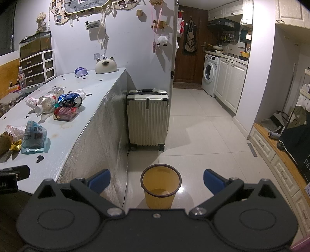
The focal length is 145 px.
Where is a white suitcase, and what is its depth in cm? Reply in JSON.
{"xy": [148, 118], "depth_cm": 121.7}
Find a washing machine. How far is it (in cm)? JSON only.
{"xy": [210, 75], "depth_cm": 262.0}
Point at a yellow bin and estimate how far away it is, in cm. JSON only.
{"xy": [161, 186], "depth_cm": 104.8}
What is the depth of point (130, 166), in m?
1.245
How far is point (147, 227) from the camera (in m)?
0.047
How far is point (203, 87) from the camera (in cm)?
302.0
